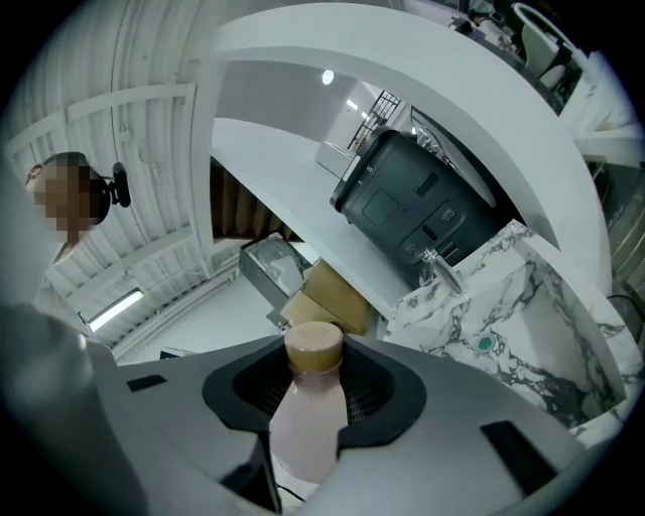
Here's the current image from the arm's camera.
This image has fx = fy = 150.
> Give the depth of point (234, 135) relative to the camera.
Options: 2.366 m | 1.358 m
1.358 m
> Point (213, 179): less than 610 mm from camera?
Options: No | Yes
No
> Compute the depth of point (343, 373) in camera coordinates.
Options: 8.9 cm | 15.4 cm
8.9 cm
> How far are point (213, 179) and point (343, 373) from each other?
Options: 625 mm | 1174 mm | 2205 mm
2205 mm
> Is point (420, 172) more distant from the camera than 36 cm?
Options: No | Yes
Yes
